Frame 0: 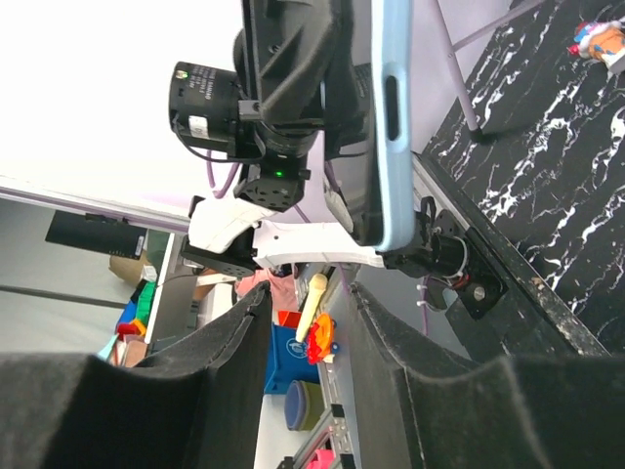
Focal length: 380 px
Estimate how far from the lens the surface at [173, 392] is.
4.6 cm
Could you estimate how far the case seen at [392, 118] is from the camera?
13.9 cm
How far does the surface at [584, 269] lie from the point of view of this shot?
41.3 cm
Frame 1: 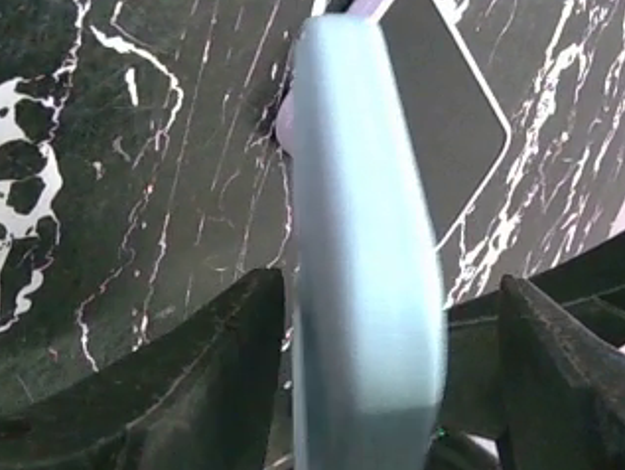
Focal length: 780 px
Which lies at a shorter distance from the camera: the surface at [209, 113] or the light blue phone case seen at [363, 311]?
The light blue phone case seen at [363, 311]
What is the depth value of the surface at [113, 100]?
20.3 cm
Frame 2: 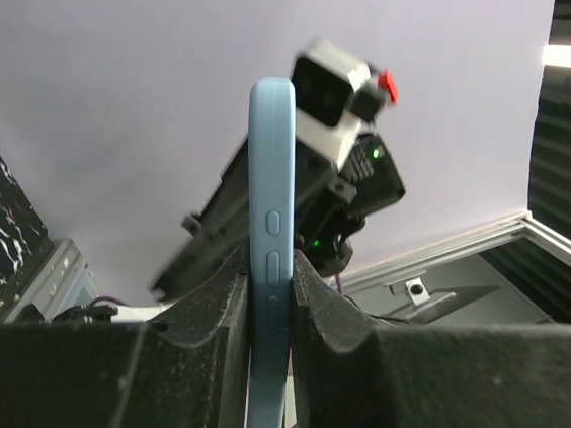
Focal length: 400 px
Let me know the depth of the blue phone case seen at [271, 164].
10.3 cm
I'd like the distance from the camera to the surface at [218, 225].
21.2 cm
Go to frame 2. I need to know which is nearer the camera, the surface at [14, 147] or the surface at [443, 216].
The surface at [14, 147]
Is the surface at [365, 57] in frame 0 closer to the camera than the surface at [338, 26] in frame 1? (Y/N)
N
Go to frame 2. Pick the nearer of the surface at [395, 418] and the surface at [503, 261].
The surface at [395, 418]
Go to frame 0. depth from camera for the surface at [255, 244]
57.2 cm
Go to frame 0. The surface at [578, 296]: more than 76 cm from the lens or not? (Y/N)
N
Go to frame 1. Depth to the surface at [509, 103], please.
38.1 cm
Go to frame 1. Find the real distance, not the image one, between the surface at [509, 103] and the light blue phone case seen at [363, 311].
31.2 cm
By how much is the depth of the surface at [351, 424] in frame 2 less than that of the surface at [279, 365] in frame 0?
230.8 cm
